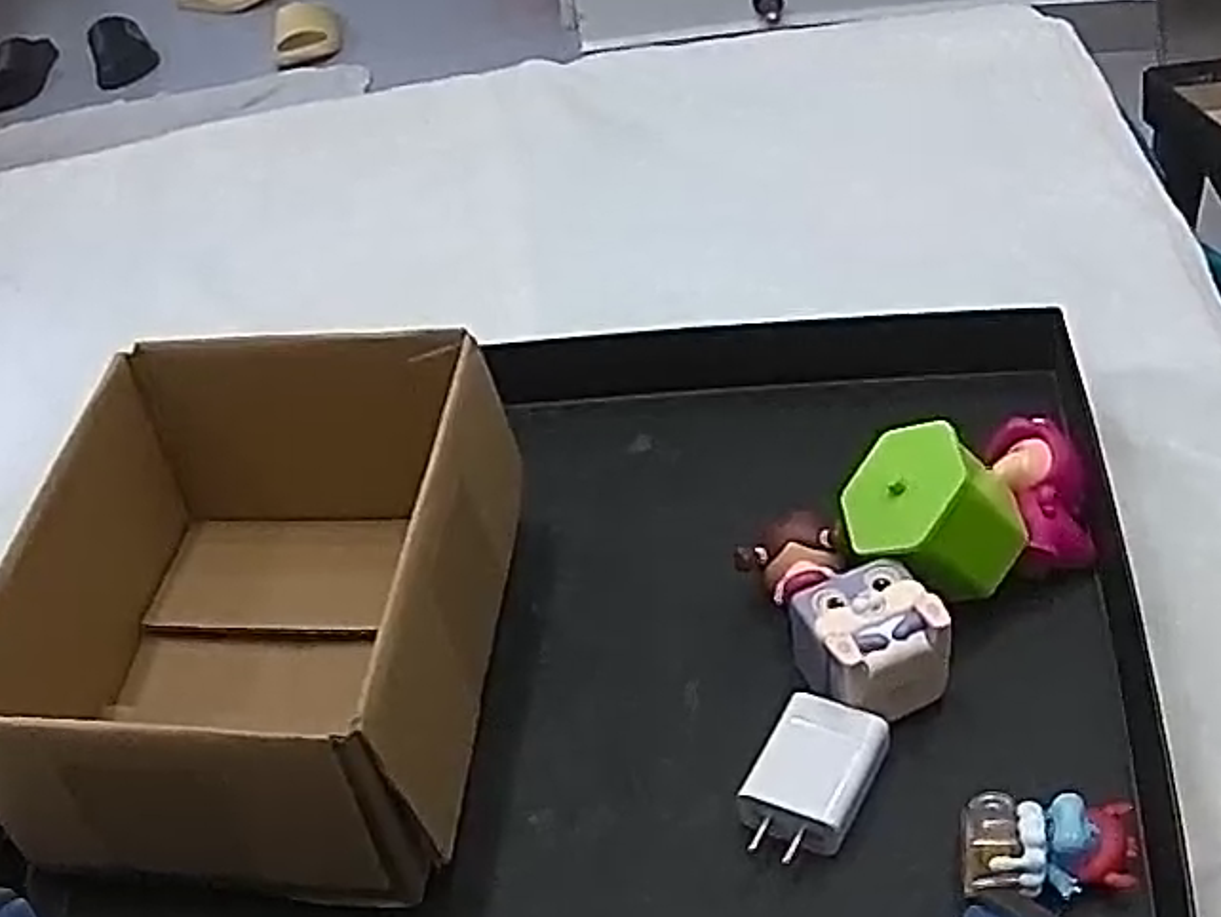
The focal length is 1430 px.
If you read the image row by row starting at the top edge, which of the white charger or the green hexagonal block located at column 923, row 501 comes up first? the green hexagonal block
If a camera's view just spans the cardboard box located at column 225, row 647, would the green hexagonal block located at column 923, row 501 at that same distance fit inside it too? yes
